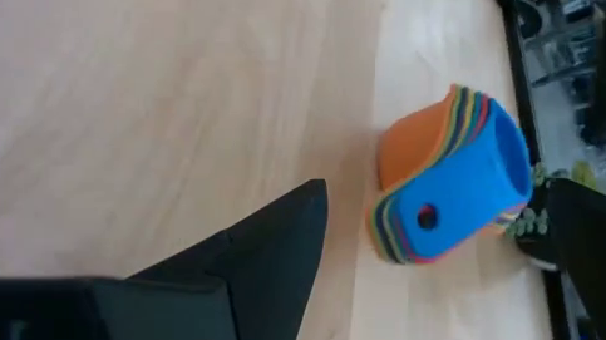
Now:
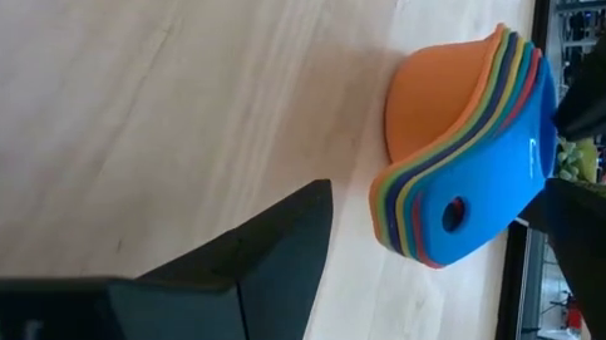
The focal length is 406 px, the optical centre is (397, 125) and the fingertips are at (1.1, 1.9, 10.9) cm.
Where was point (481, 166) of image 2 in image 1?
[443, 177]
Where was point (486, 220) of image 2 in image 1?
[458, 220]
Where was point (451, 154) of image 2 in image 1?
[418, 175]
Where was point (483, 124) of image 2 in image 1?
[447, 153]
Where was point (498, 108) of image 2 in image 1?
[459, 140]
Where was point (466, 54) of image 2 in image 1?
[431, 112]
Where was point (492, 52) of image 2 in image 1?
[449, 104]
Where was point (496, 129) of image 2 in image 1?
[455, 151]
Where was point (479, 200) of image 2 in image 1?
[448, 204]
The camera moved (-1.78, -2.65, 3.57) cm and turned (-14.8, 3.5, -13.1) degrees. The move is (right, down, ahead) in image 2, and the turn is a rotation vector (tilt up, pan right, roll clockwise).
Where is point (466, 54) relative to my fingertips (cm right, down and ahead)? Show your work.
In image 1: (431, 112)
Lens distortion: small
Without the rotation = (431, 112) rotated by (14.8, -3.5, 13.1) degrees = (422, 11)
Shift in x = 422 - 466 = -44 px
Pixels from centre = 422 - 397 = 25 px
Depth = (focal length * move right - pixels from centre * move ahead) / shift = (406 * (-1.78) - 25 * 3.57) / (-44) = (-722.68 - 89.25) / (-44) = -811.93 / (-44) = 18.5 cm
Right of the camera = (x - centre x) * depth / focal length = (466 - 397) * 18.5 / 406 = 3.1 cm
Down from the camera = (y - centre y) * depth / focal length = (54 - 125) * 18.5 / 406 = -3.2 cm
From the fingertips = (right, down, depth) - fingertips = (3.1, -3.2, 18.5) - (1.1, 1.9, 10.9) = (2.0, -5.1, 7.6) cm
Between the fingers? no
